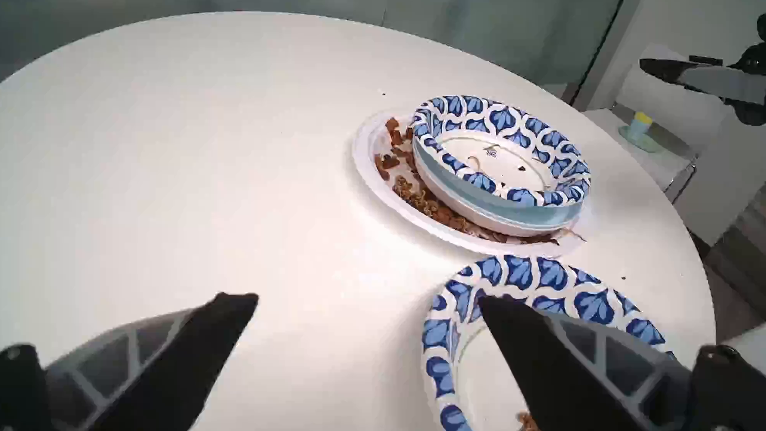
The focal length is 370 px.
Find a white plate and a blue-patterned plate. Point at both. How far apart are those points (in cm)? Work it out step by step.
White plate: at (373, 138), depth ≈ 40.8 cm
Blue-patterned plate: at (534, 140), depth ≈ 41.7 cm
Difference in the image plane ≈ 18.3 cm
Depth difference = 41.7 - 40.8 = 0.9 cm
Distance = √(difference in the image plane² + depth difference²) = √(18.3² + 0.9²) = 18.3 cm
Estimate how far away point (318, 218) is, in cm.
31.9
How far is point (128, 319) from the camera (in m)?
0.216
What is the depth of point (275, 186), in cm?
34.0
